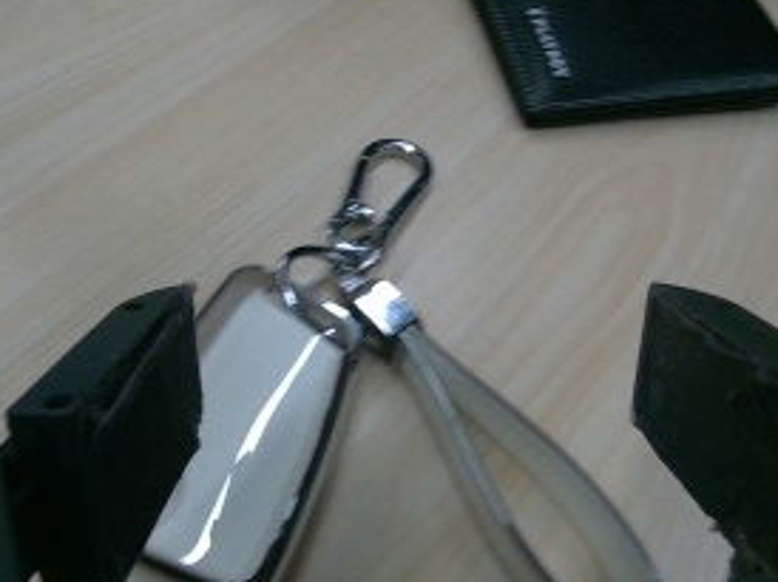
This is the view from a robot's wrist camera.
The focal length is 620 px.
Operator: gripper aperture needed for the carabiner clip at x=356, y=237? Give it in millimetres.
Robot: 16 millimetres
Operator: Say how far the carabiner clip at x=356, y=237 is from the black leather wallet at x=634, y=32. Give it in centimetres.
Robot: 12 centimetres
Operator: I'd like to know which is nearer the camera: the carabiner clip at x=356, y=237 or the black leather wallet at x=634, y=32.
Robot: the carabiner clip
